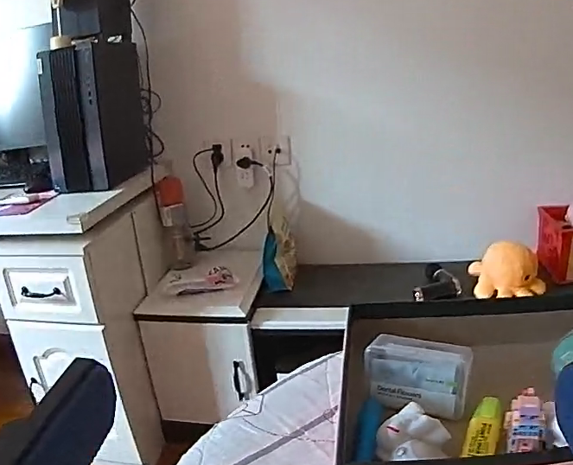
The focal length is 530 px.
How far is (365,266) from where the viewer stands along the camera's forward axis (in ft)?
5.081

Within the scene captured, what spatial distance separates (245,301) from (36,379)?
0.594m

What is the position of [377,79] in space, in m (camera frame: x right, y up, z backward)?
(0.248, 0.421, -1.417)

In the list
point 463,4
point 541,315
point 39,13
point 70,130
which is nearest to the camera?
point 541,315

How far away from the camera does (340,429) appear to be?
354mm

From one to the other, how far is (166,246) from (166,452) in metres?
0.587

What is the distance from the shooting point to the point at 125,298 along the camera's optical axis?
1273mm

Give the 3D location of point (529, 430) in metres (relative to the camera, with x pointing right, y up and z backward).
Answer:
(0.170, -0.144, -0.333)

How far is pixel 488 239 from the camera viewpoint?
4.927 ft

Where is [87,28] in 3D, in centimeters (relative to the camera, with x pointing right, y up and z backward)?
(-51.0, 50.6, -120.9)

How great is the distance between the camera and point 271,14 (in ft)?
4.605

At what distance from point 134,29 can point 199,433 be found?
1175 millimetres

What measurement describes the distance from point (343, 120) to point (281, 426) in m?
1.143

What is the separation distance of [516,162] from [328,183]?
21.69 inches

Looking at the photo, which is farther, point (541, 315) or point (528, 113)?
point (528, 113)

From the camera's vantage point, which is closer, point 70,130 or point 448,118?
point 70,130

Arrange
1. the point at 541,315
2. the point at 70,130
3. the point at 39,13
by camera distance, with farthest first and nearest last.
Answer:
1. the point at 39,13
2. the point at 70,130
3. the point at 541,315

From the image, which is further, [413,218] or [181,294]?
[413,218]

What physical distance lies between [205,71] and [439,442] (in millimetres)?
1324

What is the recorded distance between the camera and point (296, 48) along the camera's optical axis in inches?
56.01

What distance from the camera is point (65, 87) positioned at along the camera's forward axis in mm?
1188

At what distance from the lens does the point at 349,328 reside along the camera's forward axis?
1.601 ft

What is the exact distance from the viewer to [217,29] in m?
1.434
